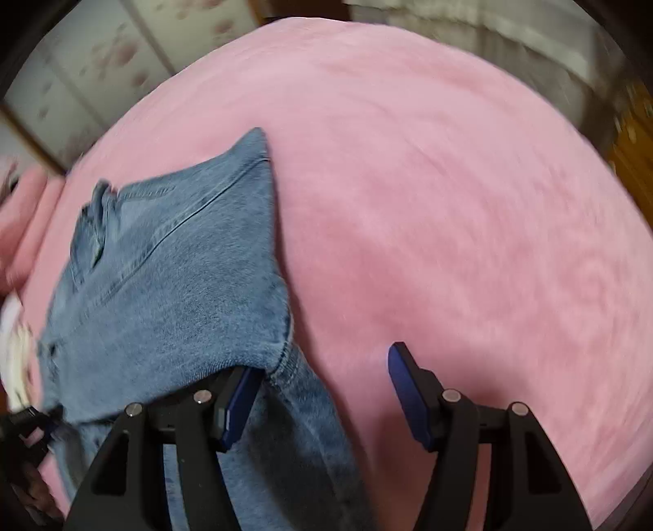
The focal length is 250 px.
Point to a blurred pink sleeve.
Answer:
(20, 228)

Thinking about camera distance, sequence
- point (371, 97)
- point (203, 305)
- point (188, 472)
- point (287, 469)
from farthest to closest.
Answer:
point (371, 97) → point (203, 305) → point (287, 469) → point (188, 472)

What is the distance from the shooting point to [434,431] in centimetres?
6.4

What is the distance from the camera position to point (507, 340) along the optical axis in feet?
0.368

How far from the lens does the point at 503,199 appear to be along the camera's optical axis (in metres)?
0.139

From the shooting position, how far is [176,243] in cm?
18.3

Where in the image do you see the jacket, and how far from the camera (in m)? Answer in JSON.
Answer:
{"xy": [176, 286], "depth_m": 0.168}

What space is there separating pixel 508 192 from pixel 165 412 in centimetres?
23.4

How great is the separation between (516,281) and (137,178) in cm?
50.3

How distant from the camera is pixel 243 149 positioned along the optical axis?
20.9cm

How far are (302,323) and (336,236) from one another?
6.0 cm

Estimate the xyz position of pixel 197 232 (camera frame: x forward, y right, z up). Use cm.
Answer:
(18.1, -10.4, 4.0)

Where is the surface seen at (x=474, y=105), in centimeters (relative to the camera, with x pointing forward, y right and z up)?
(17.4, 15.0, 17.8)

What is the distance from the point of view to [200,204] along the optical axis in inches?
7.58

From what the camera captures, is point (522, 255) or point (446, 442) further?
point (522, 255)

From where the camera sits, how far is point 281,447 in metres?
0.117

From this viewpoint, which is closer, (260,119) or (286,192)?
(286,192)

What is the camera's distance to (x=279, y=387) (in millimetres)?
120

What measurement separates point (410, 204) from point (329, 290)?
3.12 inches
